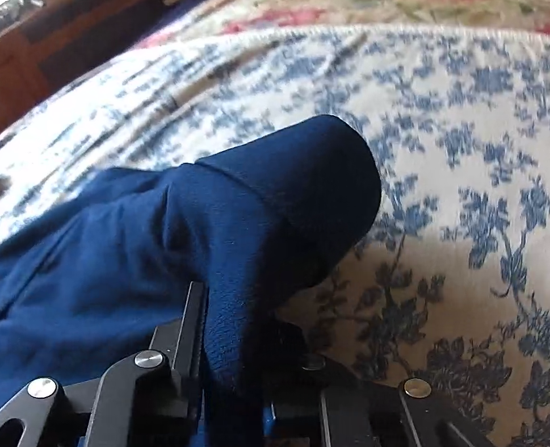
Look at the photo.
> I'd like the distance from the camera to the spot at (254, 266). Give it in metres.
Depth: 0.115 metres.
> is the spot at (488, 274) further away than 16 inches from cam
No
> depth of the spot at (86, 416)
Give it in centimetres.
The camera is 6.0 centimetres from the spot at (86, 416).
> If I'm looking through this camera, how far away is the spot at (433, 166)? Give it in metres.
Estimated at 0.235 metres.
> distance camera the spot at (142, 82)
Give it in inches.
Roughly 20.3 inches from the viewpoint.
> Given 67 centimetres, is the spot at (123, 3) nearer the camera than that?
No
